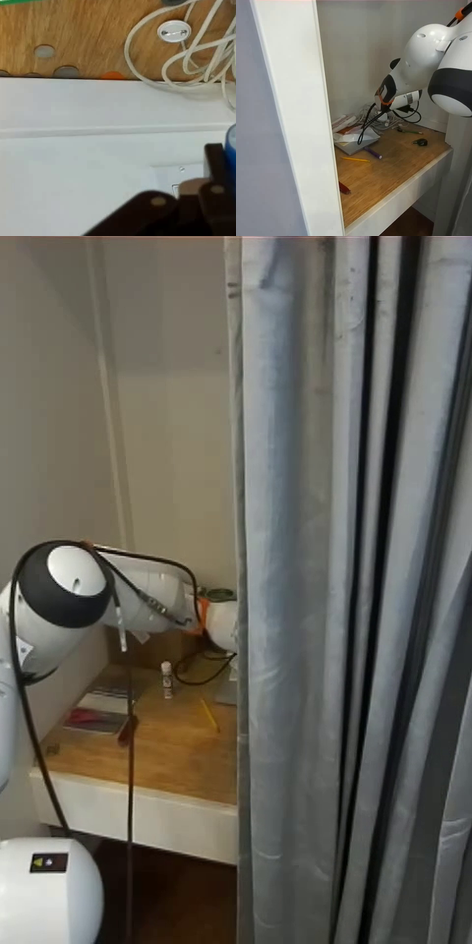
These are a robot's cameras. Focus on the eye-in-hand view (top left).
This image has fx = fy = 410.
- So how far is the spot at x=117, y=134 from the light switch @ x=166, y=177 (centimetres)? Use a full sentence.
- The real-world distance between the spot at x=117, y=134 and the light switch @ x=166, y=177 is approximately 6.7cm.
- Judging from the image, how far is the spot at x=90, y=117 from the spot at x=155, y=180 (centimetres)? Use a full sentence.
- In the real scene, the spot at x=90, y=117 and the spot at x=155, y=180 are separated by 9.0cm, point to point.
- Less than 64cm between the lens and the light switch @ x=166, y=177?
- Yes.
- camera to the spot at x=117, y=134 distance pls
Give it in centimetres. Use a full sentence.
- The spot at x=117, y=134 sits 42.4cm from the camera.
